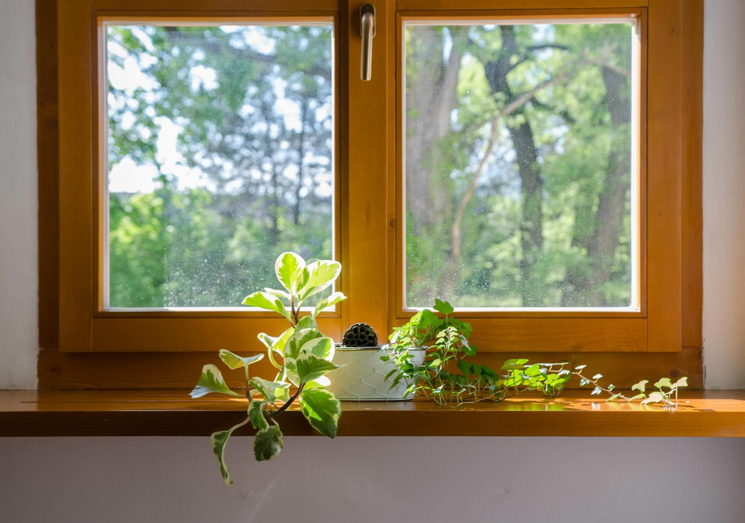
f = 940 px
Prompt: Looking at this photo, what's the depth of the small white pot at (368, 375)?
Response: It's roughly 1.5 meters from the lens.

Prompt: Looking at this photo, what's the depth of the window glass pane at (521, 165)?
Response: Around 1.7 meters.

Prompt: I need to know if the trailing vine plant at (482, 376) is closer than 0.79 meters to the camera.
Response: no

